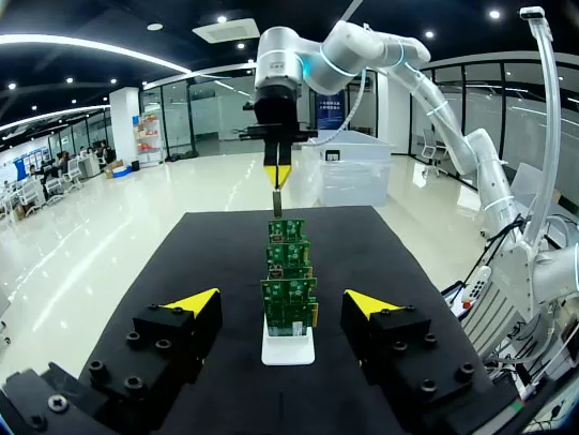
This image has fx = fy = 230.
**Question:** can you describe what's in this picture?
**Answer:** it's a big, bright indoor space with a shiny pale floor, glass walls and a dark ceiling. in the middle there's a black table with green circuit boards standing in a white holder, and a white robot arm reaches over from the right with its gripper pointing down. black and yellow gripper jaws show at the bottom, and some people and chairs are off to the left.

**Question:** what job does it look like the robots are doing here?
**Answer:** they seem to be handling circuit boards in a rack.

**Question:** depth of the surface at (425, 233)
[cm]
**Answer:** 210 cm

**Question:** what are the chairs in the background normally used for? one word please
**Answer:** sitting

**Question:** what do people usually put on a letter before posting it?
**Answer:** a postage stamp

